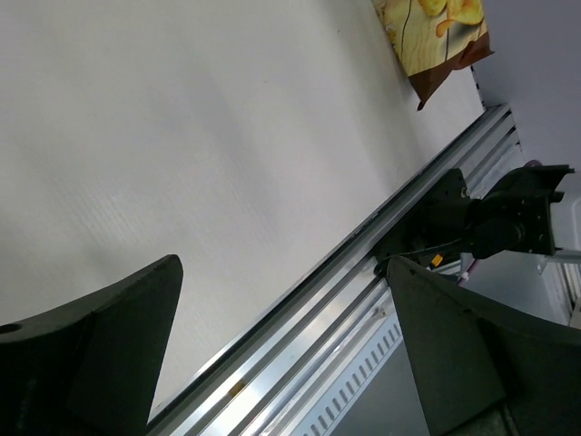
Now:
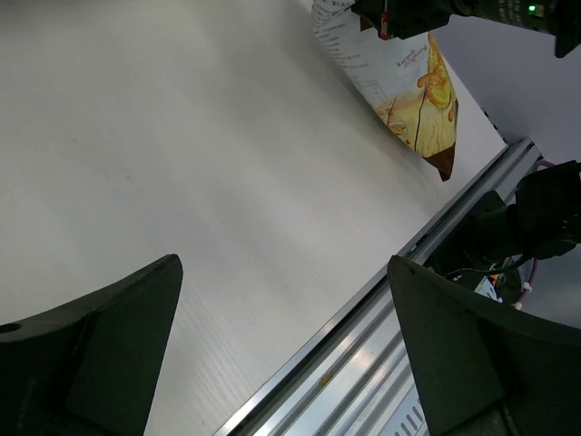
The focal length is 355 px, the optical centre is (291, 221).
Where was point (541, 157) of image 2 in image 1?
[513, 129]
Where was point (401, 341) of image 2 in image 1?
[328, 340]
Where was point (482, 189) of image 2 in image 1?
[448, 164]
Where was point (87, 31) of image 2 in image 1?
out of view
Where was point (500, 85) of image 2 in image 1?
[498, 35]
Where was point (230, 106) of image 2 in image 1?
[144, 26]
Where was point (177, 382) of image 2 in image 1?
hidden
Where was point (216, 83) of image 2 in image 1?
out of view
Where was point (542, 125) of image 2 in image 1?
[526, 94]
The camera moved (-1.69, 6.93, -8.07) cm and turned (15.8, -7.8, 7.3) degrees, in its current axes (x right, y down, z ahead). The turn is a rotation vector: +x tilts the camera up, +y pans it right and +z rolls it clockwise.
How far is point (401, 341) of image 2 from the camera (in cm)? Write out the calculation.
In image 1: (328, 340)
Lens distortion: small
With the camera's turn undone = (328, 340) rotated by (-15.8, 7.8, -7.3) degrees = (412, 459)
Shift in y = 459 - 341 = 118 px
Pixels from centre = 459 - 221 = 238 px
Depth = (focal length · move down - pixels from centre · move ahead) / shift = (355 · 6.93 - 238 · (-8.07)) / 118 = (2460.15 - (-1920.66)) / 118 = 4380.81 / 118 = 37.1 cm
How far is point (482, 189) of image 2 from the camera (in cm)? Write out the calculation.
In image 1: (448, 164)
Lens distortion: small
With the camera's turn undone = (448, 164) rotated by (-15.8, 7.8, -7.3) degrees = (504, 238)
Shift in y = 238 - 189 = 49 px
Pixels from centre = 238 - 221 = 17 px
Depth = (focal length · move down - pixels from centre · move ahead) / shift = (355 · 6.93 - 17 · (-8.07)) / 49 = (2460.15 - (-137.19)) / 49 = 2597.34 / 49 = 53.0 cm
